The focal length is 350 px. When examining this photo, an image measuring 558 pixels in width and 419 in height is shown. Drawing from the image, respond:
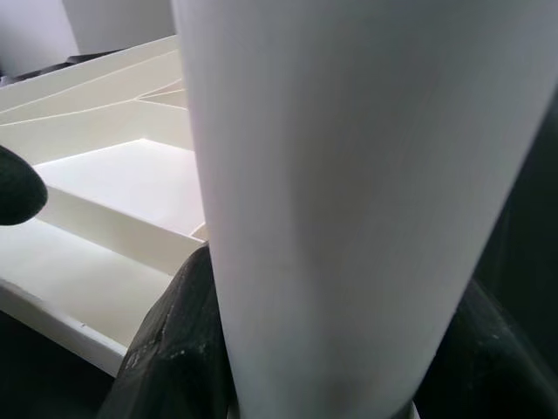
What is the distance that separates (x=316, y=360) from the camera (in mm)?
55

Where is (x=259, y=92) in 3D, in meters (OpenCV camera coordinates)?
(-0.002, -0.015, 0.046)

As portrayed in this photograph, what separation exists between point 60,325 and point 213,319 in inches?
2.75

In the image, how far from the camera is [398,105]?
0.145ft

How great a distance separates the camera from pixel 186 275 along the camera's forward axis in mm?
67

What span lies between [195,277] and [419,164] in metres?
0.04

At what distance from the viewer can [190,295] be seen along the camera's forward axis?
63 mm

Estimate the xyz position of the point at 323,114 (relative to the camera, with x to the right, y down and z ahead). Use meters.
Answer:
(0.006, -0.011, 0.045)

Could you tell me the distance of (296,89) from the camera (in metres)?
0.04

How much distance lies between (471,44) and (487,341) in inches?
1.74

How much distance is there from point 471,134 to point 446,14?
16mm

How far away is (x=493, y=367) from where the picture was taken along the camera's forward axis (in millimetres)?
55

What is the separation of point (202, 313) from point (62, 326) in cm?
6.9

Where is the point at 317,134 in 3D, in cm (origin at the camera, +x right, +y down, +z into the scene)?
(0.5, -0.9, 4.6)

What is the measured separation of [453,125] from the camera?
4.6cm

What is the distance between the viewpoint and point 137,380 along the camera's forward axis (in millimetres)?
54

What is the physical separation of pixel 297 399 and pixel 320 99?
0.155 feet

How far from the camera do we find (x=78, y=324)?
100 millimetres
